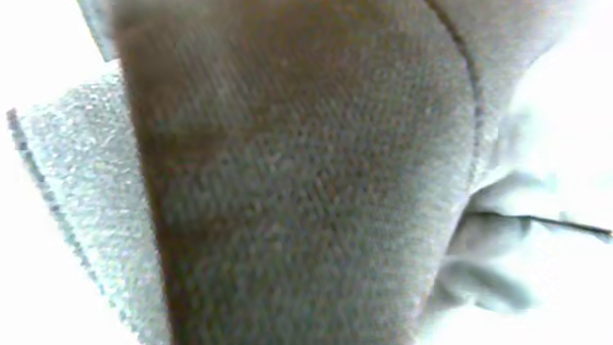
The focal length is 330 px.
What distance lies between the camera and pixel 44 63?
13.3 centimetres

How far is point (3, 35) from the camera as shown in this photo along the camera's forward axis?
4.92 inches

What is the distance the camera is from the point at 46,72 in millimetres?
135

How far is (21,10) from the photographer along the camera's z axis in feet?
0.403
